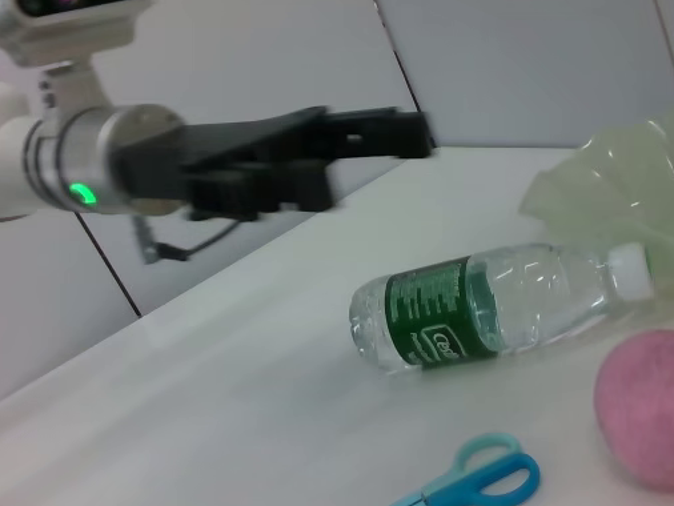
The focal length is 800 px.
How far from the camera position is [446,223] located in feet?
2.40

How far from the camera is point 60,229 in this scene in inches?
33.80

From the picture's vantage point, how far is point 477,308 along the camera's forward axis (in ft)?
1.48

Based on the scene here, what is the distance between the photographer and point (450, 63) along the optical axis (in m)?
0.87

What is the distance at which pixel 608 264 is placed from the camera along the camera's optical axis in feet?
1.45

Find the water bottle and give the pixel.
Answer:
(496,305)

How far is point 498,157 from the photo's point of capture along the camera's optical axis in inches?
33.17

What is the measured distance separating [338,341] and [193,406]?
121 mm

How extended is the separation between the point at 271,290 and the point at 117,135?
386 mm

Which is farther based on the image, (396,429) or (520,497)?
(396,429)

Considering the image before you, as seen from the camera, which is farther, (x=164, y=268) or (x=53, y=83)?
(x=164, y=268)

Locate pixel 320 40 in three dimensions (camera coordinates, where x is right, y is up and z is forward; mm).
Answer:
(-19, 241, 921)

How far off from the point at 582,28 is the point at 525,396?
37.3 cm

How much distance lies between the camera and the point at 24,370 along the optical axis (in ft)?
2.79

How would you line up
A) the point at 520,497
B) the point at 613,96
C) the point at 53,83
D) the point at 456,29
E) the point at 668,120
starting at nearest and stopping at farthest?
the point at 520,497, the point at 53,83, the point at 668,120, the point at 613,96, the point at 456,29

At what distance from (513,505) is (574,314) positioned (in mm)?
127

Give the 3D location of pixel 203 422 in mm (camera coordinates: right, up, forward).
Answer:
(-96, -122, 579)

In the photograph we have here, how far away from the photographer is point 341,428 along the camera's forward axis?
0.49 m
